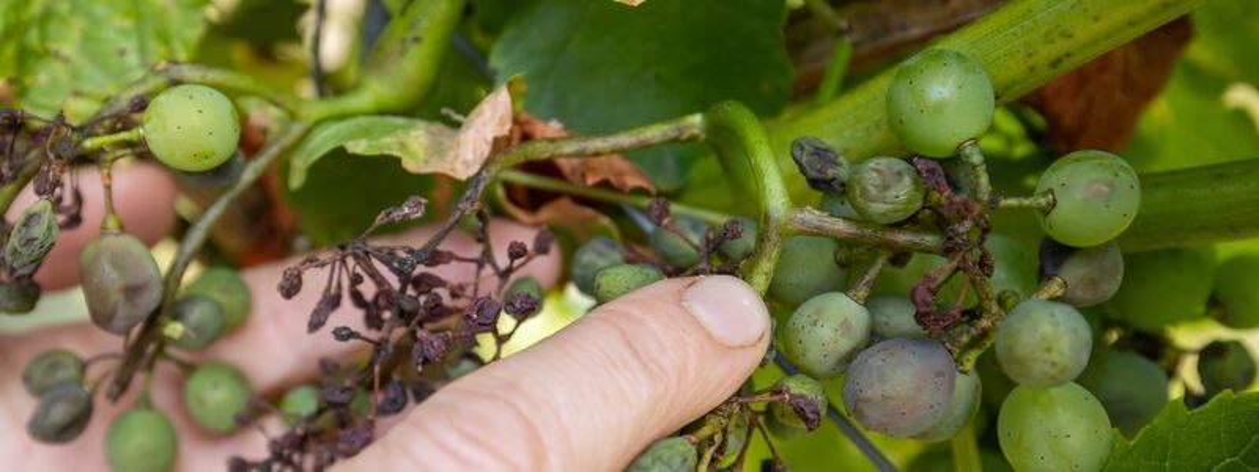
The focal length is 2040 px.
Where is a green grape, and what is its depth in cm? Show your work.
Pixel: (900, 386)
Edges: (844, 405), (956, 368)
Size in the image = √((956 − 844)² + (405 − 368)²) = 118 px
Physical size ≈ 1.5 cm
Distance from the camera = focal length × physical size ÷ size in the image = 2040 × 1.5 ÷ 118 = 25.9 cm
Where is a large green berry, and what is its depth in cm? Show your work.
Pixel: (940, 103)
Edges: (896, 136), (982, 68)
Size in the image = √((982 − 896)² + (136 − 68)²) = 110 px
Physical size ≈ 1.4 cm
Distance from the camera = focal length × physical size ÷ size in the image = 2040 × 1.4 ÷ 110 = 26.0 cm
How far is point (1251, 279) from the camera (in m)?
0.35
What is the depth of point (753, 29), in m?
0.36
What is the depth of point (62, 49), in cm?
35.5
